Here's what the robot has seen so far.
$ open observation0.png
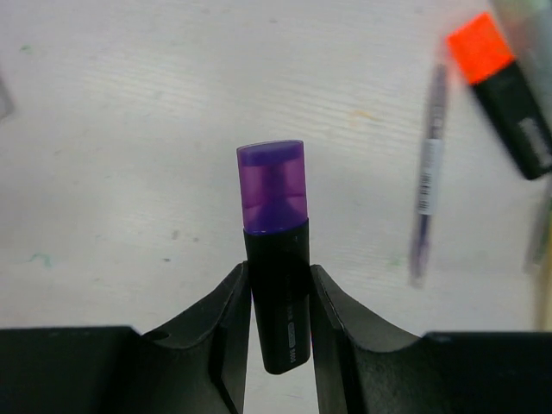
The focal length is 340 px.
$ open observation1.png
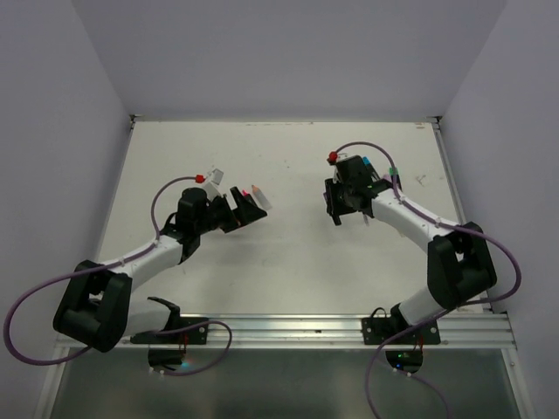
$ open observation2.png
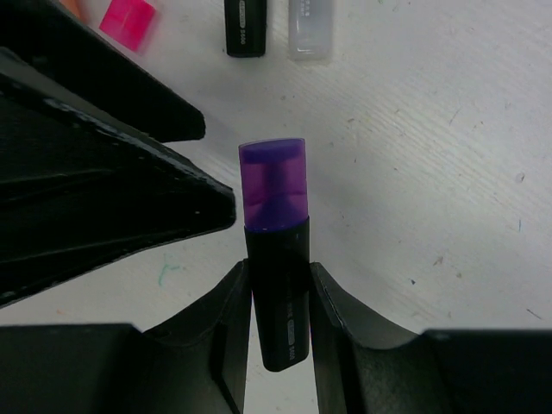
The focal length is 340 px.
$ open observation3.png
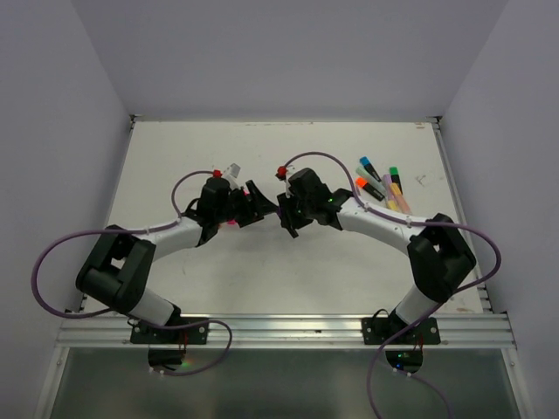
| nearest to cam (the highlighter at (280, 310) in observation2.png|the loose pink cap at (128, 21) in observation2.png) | the highlighter |
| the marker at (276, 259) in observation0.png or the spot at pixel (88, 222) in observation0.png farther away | the spot at pixel (88, 222) in observation0.png |
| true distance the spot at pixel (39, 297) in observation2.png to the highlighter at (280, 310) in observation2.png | 25.1 cm |
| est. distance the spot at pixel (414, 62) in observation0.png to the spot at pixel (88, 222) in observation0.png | 24.9 cm |
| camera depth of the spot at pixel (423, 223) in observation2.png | 20.6 cm |
